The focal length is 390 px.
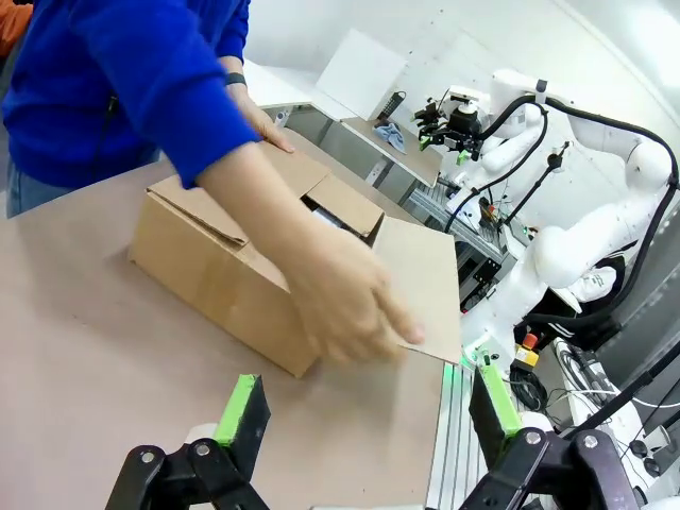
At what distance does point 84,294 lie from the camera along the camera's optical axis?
1.128 ft

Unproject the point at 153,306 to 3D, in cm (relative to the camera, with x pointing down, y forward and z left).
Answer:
(5.0, 39.0, 20.5)

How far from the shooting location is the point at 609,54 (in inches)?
89.05

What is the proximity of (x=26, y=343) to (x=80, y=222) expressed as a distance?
0.621ft

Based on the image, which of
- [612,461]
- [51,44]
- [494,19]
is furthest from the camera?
[494,19]

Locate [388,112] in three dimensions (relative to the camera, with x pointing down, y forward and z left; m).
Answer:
(-1.010, 2.484, -0.328)

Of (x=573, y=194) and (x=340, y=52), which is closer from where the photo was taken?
(x=340, y=52)

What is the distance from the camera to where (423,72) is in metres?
2.889

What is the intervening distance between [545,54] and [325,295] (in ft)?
10.606

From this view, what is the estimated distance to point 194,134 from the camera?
0.290 meters

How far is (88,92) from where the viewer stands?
416 mm

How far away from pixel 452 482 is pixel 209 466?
452 mm

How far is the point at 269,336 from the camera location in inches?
16.03

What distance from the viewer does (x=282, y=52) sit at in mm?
2417

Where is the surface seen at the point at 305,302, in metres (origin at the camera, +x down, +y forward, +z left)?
(0.036, 0.332, 0.030)

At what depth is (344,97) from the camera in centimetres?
213.7

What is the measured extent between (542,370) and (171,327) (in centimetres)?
108.1

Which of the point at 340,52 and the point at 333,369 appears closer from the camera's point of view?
the point at 333,369

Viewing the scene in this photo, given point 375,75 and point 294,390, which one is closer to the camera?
point 294,390

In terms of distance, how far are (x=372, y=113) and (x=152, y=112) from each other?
202.1 centimetres

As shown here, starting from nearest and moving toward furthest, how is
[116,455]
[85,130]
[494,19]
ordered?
[116,455], [85,130], [494,19]

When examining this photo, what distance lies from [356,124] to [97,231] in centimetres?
173.0

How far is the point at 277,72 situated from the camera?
1989mm
